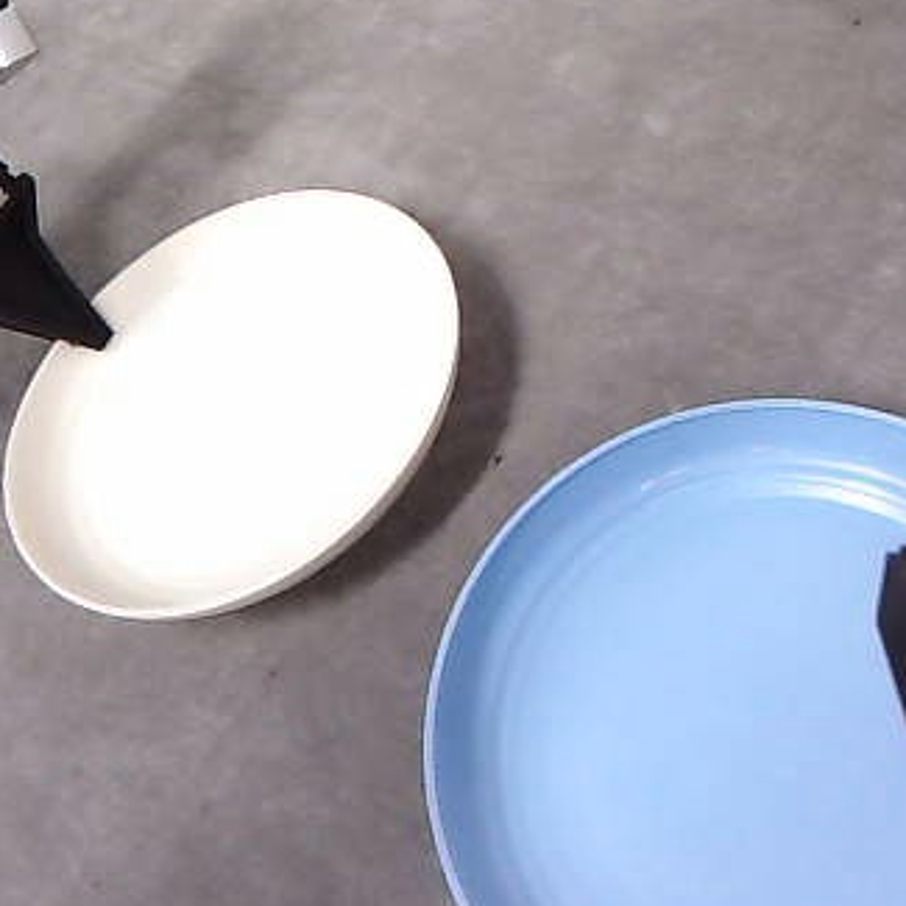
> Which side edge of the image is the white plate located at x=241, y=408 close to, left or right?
left
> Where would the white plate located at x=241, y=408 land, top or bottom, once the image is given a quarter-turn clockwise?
top
